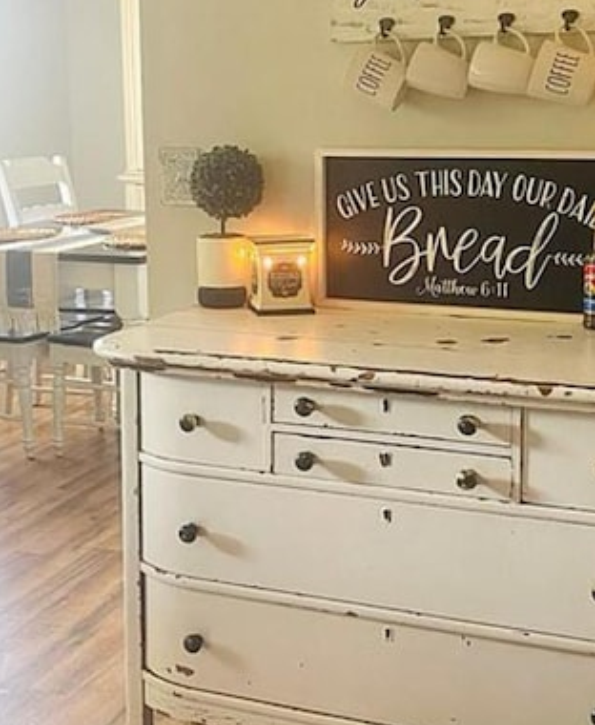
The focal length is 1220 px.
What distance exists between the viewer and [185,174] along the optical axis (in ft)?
8.04

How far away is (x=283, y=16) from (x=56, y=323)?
2.00m

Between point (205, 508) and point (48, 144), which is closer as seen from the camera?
point (205, 508)

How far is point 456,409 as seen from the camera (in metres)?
1.84

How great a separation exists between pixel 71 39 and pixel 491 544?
5.15 m

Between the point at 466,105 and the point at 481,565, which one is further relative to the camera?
the point at 466,105

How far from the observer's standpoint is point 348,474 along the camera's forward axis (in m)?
1.93

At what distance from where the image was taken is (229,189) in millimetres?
2300

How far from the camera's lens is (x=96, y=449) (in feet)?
14.3

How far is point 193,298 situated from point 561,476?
38.6 inches

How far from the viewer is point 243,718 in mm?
2102

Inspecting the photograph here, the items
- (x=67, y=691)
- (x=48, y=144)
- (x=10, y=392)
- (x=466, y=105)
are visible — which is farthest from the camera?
(x=48, y=144)

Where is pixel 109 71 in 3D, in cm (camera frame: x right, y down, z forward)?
(-100, -154, 633)

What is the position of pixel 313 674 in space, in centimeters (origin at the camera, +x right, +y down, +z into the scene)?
(2, 50, 204)

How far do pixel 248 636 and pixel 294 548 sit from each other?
0.61ft

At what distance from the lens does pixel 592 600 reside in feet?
6.02

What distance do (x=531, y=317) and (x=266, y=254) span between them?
496mm

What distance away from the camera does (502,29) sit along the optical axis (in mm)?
2162

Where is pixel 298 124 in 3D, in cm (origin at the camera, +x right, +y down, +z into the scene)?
(0, -46, 236)

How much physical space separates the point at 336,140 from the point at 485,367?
686 millimetres

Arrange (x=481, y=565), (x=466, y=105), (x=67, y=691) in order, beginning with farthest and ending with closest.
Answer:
(x=67, y=691) > (x=466, y=105) > (x=481, y=565)

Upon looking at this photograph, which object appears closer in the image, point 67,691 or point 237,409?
point 237,409

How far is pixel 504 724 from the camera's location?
1928mm
